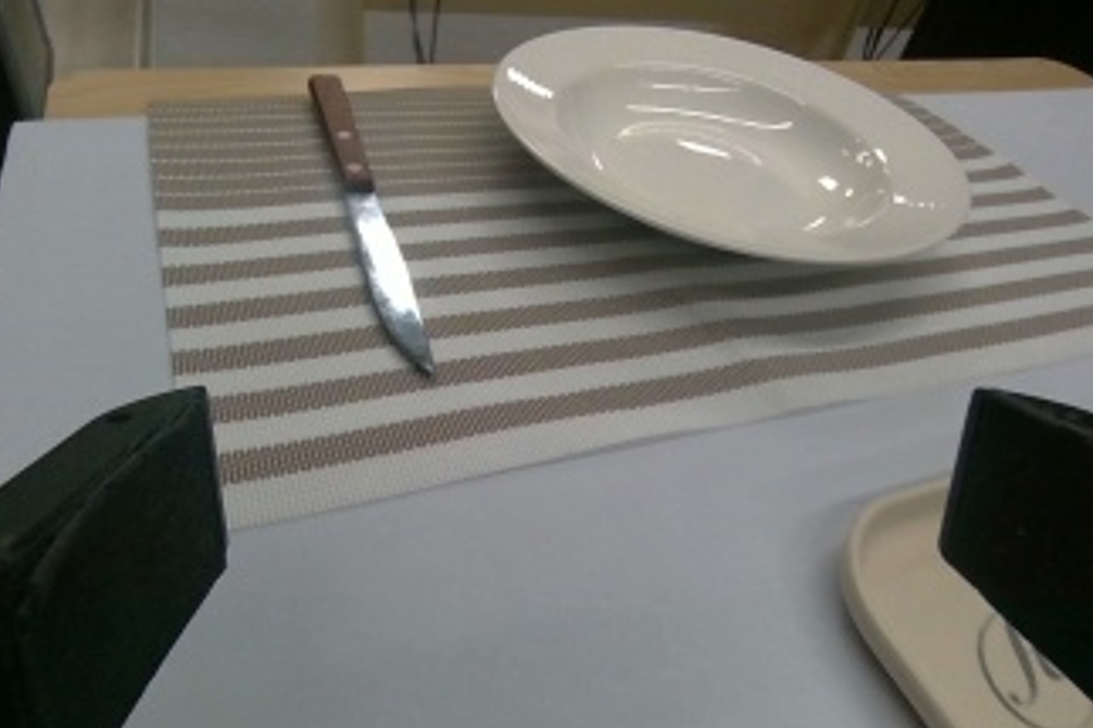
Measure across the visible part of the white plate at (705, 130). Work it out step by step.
Actual size: about 20.7 cm
Opposite edges: (497, 66), (960, 220)
Apparent size = sqrt((960 - 497)^2 + (220 - 66)^2) = 488 px
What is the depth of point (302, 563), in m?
0.188
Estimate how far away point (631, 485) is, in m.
0.219
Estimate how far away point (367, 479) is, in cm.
20.8
